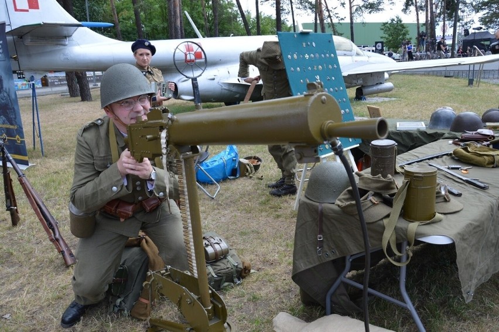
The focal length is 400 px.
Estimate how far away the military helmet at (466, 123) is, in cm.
406.6
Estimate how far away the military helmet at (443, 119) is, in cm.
450.8
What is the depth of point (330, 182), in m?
2.426
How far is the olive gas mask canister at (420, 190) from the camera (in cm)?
206.8
